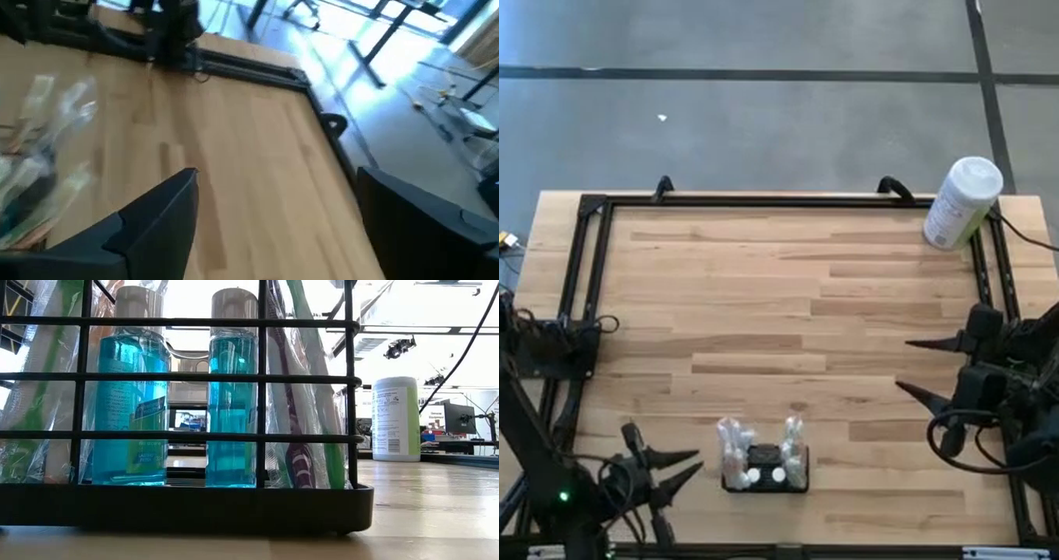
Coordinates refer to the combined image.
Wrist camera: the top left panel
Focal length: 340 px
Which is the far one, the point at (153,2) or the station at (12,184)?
the point at (153,2)
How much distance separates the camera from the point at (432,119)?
10.5 feet
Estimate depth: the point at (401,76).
11.8 feet
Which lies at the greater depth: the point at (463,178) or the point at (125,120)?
the point at (463,178)
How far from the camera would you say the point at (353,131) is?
8.3 feet
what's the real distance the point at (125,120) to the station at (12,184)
1.0 feet
